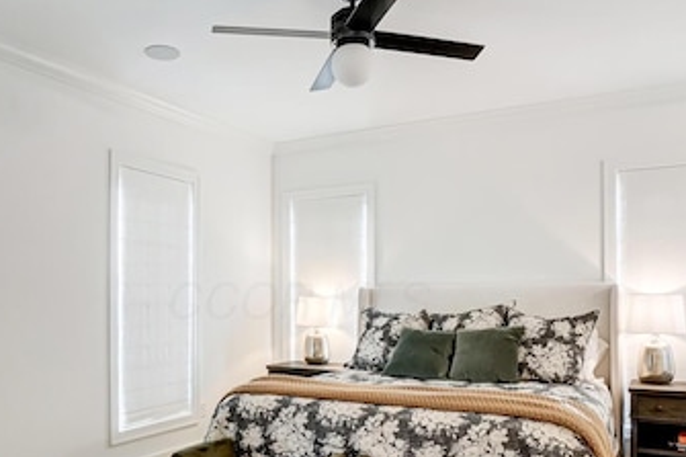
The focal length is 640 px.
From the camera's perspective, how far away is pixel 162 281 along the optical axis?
4.60m

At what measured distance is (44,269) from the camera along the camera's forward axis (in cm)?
368

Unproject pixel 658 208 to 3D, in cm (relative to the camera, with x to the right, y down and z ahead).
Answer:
(211, -12, 449)

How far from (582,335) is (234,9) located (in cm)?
280

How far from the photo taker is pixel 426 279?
513 cm

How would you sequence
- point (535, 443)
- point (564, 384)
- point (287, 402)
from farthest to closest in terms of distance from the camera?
point (564, 384) → point (287, 402) → point (535, 443)

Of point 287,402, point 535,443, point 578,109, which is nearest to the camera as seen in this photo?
point 535,443

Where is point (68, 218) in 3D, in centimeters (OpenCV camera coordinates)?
(-171, -6, 388)

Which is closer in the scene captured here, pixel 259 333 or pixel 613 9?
pixel 613 9

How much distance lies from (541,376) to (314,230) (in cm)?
246

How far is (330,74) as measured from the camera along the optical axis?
3178 mm

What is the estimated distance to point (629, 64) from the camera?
4.11 metres

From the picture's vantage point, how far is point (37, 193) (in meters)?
3.69

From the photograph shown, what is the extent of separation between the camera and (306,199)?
5.73m

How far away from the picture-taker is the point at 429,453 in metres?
2.72

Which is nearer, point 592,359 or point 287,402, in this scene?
point 287,402

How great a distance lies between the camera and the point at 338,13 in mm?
2978

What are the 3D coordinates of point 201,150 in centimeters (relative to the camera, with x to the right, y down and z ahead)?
(-113, -60, 506)

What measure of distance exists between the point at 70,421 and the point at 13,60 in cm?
216

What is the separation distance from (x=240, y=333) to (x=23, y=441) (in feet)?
7.08

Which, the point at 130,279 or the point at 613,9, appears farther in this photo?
the point at 130,279

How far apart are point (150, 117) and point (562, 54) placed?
2728mm

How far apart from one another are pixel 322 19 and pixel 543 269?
252 centimetres
